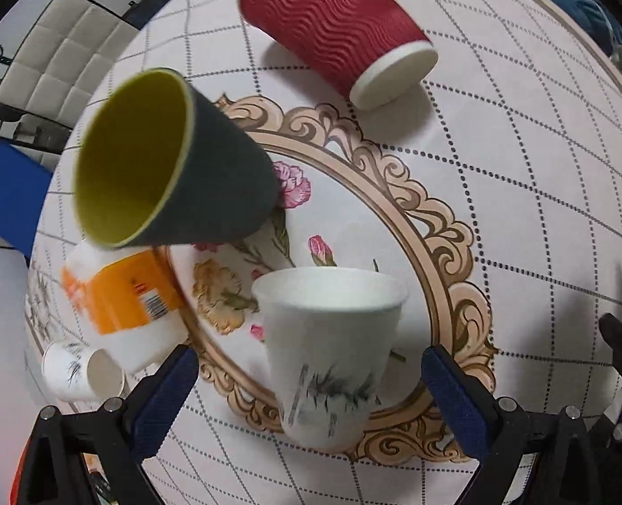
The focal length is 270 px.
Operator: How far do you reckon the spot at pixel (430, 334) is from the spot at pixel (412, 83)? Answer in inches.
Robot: 6.3 inches.
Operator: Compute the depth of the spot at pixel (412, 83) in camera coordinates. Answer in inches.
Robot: 5.4 inches.
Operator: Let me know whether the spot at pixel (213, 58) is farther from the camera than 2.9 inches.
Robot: Yes.
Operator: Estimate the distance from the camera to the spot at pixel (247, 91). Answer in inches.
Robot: 6.9 inches.
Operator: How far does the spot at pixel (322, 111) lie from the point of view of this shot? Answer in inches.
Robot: 6.5 inches.
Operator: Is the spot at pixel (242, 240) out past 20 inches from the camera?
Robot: No.
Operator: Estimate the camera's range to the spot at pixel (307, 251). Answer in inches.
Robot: 6.7 inches.
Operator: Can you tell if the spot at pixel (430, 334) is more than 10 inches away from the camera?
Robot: No.
